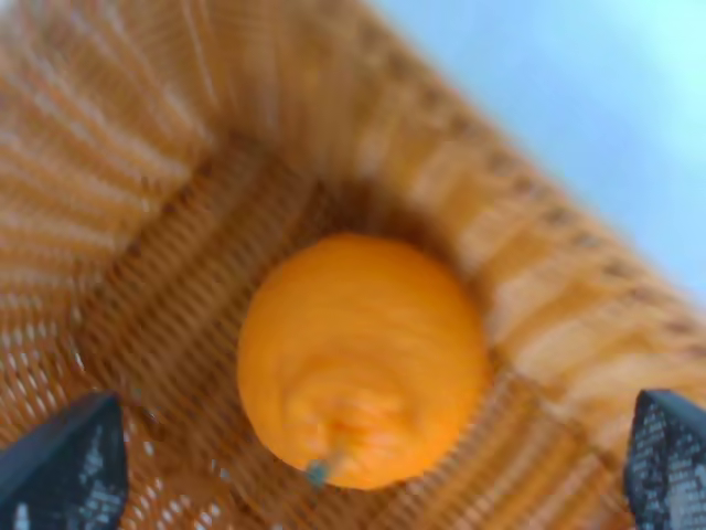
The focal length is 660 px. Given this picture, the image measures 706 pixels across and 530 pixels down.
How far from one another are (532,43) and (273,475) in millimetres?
193

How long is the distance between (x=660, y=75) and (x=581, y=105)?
0.029 metres

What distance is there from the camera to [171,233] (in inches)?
10.43

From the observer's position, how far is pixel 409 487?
10.18 inches

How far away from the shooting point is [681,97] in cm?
25.0

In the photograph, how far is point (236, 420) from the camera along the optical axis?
26.0cm

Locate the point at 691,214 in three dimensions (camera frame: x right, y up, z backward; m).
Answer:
(0.128, 0.021, -0.253)

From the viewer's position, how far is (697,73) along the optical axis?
0.813ft

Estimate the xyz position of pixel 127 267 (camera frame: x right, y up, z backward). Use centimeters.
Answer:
(-8.9, 0.1, -26.5)

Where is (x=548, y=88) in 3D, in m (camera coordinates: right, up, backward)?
(0.076, 0.069, -0.256)

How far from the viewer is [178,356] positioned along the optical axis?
262 millimetres

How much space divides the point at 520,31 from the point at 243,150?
0.381ft

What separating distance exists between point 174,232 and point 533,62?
6.06 inches

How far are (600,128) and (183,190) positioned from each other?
16.3 cm

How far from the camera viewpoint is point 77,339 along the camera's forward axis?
26.4cm

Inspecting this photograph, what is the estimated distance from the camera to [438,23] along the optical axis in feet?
0.846

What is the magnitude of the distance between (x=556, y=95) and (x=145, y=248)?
17.1 cm

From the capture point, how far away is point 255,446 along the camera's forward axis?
26.0 centimetres
